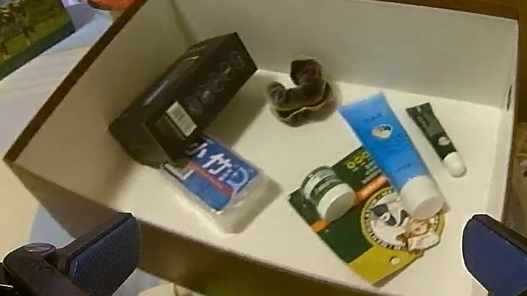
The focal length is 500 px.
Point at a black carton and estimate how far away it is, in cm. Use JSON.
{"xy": [158, 127], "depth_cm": 39.1}
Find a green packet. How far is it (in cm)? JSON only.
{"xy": [374, 237], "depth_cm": 37.0}
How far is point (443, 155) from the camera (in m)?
0.401
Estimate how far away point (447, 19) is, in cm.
38.7
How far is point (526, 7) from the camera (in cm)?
75.9
